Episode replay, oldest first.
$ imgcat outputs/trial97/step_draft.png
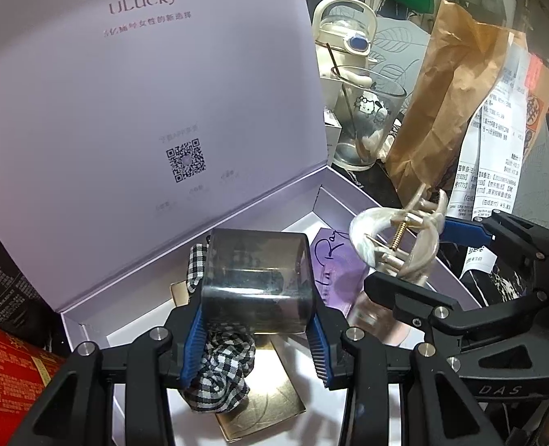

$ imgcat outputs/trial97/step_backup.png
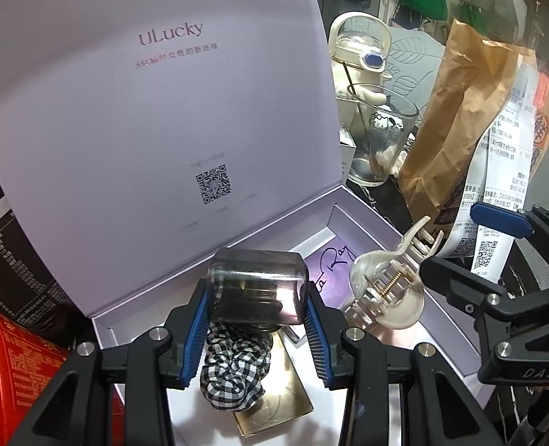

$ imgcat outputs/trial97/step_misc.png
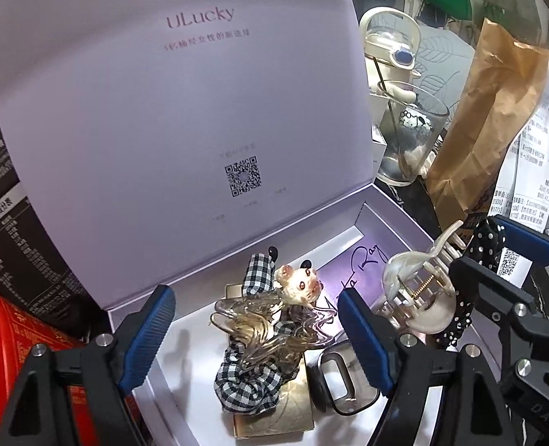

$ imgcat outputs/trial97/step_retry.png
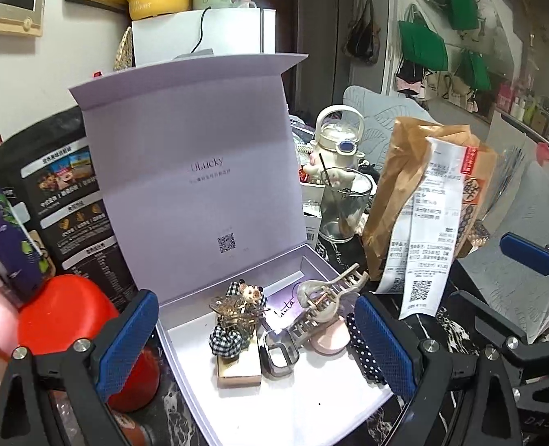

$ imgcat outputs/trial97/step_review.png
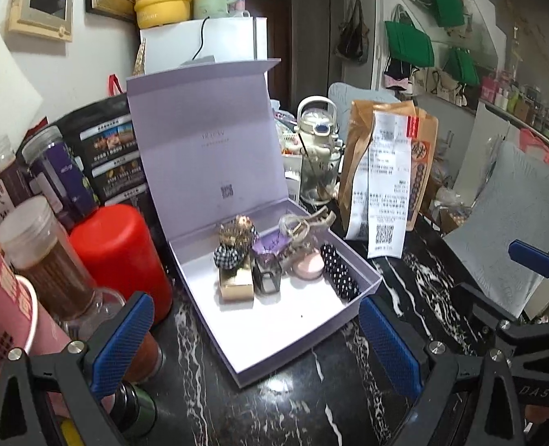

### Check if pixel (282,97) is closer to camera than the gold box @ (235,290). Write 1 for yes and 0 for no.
0

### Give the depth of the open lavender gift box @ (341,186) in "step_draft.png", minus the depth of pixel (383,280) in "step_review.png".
-18 cm

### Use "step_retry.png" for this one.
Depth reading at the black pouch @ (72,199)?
18 cm

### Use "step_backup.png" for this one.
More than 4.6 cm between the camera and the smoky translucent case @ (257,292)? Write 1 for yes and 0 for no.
1

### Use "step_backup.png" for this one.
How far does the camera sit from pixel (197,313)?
9 cm

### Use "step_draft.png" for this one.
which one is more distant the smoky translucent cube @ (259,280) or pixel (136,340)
the smoky translucent cube @ (259,280)

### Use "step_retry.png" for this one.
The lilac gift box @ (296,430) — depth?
20 cm

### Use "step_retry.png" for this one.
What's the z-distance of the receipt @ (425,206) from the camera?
28 cm

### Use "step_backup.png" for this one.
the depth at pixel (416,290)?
13 cm

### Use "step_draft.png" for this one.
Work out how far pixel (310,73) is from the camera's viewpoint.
15 cm

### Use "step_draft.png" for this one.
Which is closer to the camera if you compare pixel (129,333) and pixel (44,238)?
pixel (44,238)

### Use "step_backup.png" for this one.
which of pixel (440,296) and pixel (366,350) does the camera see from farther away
pixel (440,296)

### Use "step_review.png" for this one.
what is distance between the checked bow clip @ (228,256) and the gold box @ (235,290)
5 cm

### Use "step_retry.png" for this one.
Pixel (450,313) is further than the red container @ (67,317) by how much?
18 cm

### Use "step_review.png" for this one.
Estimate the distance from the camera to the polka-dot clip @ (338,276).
35 cm

